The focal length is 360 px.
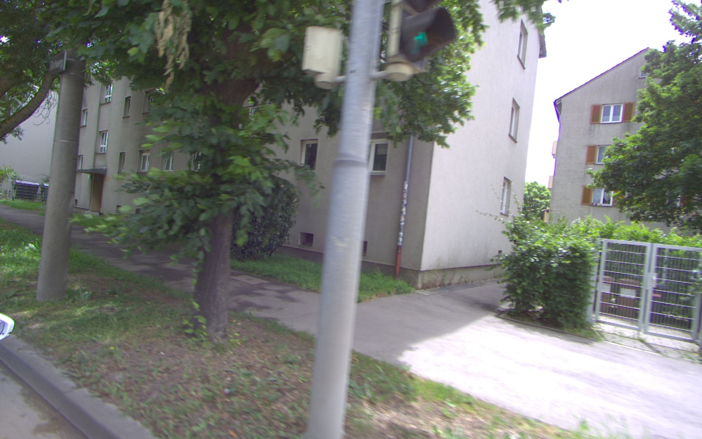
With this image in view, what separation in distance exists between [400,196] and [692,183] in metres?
13.8

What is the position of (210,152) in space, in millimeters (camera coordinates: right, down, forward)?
(-1252, -656, 3188)

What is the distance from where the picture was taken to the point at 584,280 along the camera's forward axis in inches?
263

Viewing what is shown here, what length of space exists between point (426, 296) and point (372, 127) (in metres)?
6.03

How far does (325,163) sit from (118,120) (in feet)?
49.9

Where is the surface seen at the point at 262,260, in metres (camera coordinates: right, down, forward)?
(-2.23, 0.75, 8.98)

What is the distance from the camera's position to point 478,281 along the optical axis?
38.7ft

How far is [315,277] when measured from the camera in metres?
7.62

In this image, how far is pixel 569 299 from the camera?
6.80 meters

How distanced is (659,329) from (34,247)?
13.2 metres

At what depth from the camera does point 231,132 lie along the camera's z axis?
3450mm

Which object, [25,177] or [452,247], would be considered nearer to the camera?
[452,247]

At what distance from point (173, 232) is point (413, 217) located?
20.5 feet

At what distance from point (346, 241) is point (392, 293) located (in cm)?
543

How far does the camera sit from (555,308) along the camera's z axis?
6.87m

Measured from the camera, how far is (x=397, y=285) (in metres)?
7.64

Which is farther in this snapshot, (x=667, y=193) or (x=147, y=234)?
(x=667, y=193)

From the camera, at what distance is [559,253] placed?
7.06 meters

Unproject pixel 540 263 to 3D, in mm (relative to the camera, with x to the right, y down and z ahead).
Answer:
(3650, 646, 7007)

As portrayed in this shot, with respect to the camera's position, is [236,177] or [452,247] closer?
[236,177]

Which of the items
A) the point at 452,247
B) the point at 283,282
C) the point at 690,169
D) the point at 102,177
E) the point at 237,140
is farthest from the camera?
the point at 102,177

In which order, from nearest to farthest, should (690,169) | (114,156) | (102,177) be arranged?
1. (690,169)
2. (114,156)
3. (102,177)

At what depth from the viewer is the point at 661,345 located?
21.4 ft
